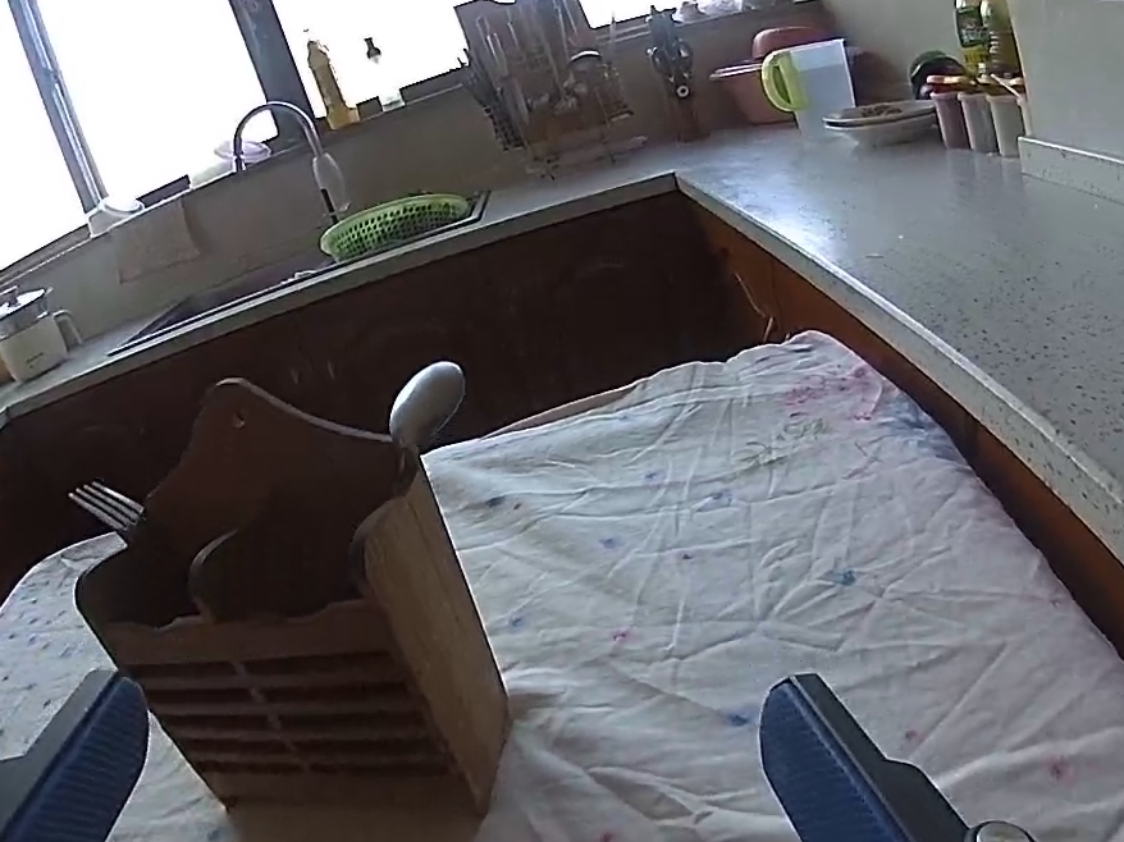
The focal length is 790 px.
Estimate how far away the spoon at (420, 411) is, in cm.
29.0
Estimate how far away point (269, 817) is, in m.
0.323
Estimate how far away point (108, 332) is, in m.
1.776
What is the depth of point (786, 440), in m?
0.449
